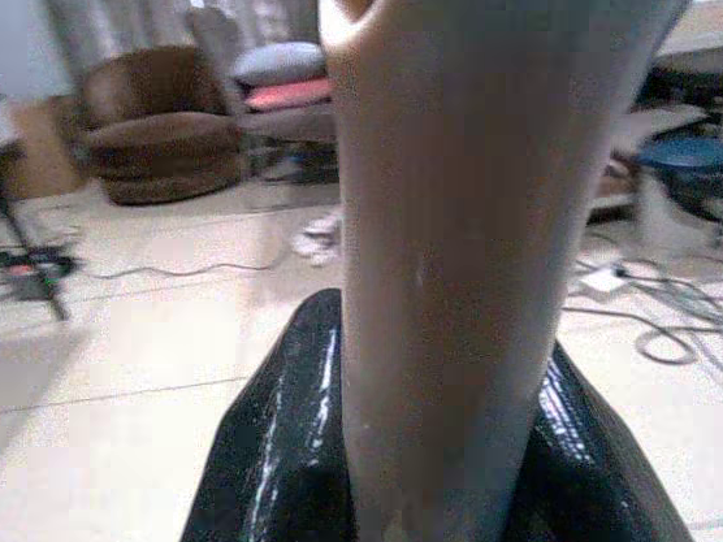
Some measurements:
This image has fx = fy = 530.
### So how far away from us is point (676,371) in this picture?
Somewhere near 1088 millimetres.

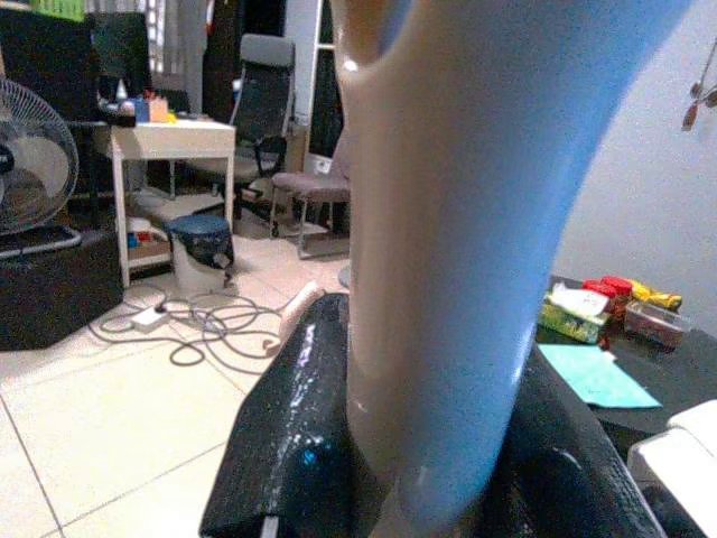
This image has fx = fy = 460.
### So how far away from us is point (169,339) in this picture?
Somewhere near 1522 millimetres.

